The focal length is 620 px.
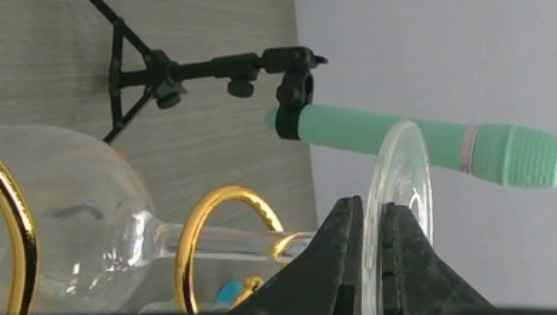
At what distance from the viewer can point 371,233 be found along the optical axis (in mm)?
113

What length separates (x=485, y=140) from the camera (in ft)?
1.378

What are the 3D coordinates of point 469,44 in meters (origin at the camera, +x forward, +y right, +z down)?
(0.862, 0.279, -0.164)

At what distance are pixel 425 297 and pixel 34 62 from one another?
50.7cm

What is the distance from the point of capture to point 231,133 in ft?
2.547

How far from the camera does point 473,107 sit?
2.856ft

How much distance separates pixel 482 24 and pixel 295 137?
48.1 centimetres

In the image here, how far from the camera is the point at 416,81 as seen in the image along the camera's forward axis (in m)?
0.905

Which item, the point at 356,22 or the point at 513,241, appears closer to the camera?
the point at 513,241

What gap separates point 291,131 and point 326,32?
502mm

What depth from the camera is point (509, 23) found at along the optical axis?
0.832 m

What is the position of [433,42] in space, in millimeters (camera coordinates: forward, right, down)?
(885, 231, -171)

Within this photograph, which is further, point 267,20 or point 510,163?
point 267,20

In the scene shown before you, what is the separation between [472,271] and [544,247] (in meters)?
0.115

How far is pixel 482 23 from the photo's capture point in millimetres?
849

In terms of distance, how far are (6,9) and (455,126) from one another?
1.171ft

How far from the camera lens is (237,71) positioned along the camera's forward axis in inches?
20.63

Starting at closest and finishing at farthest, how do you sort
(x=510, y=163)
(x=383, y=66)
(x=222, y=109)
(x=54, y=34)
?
(x=510, y=163)
(x=54, y=34)
(x=222, y=109)
(x=383, y=66)

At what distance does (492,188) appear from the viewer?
0.874 m

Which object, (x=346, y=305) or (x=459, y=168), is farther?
(x=459, y=168)

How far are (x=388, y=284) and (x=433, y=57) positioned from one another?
0.844 meters

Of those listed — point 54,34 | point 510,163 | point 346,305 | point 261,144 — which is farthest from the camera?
point 261,144

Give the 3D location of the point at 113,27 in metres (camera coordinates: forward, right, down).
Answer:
(0.608, -0.153, -0.123)
